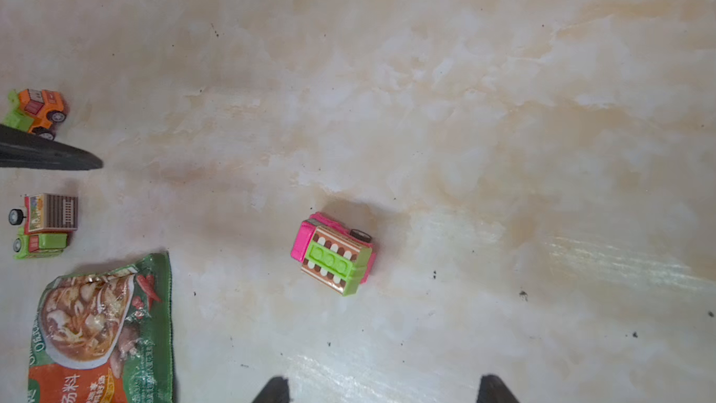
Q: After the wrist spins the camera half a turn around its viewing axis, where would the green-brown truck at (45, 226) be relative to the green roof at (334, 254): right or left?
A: right
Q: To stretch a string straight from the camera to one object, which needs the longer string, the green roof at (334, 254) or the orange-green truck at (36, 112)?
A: the orange-green truck
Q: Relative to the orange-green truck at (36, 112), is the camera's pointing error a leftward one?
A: no
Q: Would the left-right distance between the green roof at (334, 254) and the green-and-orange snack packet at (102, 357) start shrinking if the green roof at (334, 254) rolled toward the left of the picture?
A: yes
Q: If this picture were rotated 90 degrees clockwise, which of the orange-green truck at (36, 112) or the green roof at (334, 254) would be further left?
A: the green roof
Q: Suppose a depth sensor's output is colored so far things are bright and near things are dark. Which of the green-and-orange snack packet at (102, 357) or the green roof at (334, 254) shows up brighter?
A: the green-and-orange snack packet
